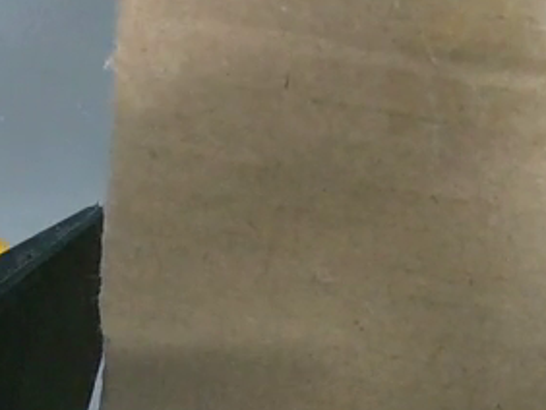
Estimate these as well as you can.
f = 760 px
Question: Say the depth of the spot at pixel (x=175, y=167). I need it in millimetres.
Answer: 81 mm

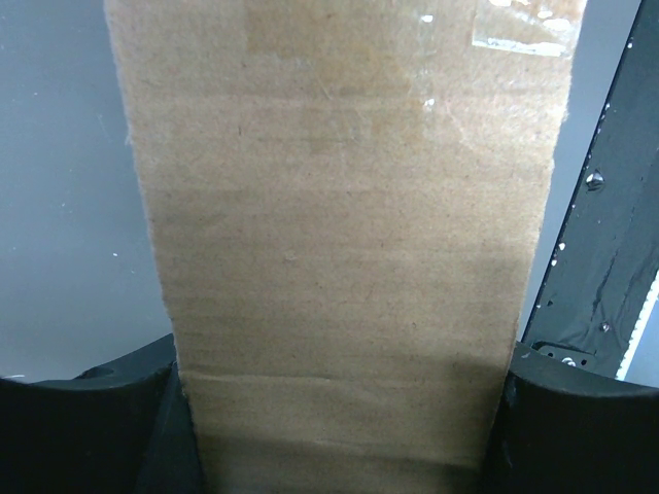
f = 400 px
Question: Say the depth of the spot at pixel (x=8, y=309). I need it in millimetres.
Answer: 299 mm

